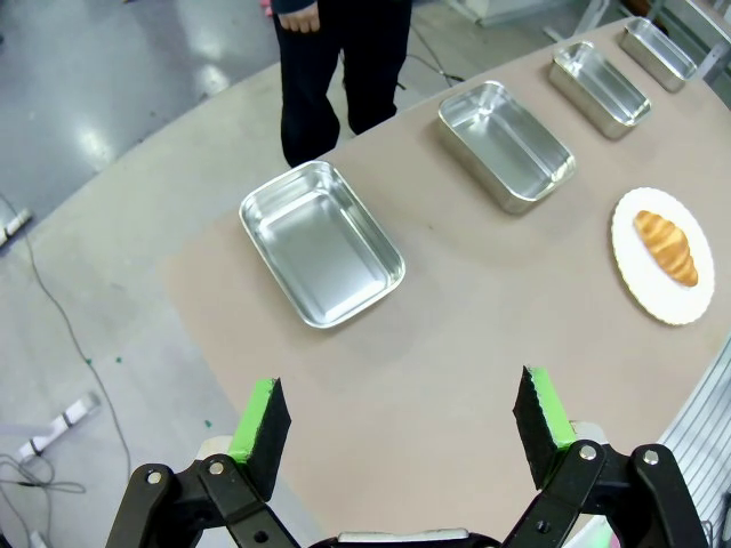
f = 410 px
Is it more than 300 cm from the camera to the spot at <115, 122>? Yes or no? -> no
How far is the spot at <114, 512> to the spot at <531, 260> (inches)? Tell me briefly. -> distance from the spot at <114, 512> to the spot at <531, 260> is roughly 59.7 in
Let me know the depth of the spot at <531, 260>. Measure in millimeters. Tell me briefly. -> Seen from the camera, the spot at <531, 260> lies at a depth of 508 mm.
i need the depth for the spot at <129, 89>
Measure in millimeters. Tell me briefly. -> The camera is separated from the spot at <129, 89> by 1705 mm.
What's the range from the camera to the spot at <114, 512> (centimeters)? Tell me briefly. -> Seen from the camera, the spot at <114, 512> lies at a depth of 111.2 cm.
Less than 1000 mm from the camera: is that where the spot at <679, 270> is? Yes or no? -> yes
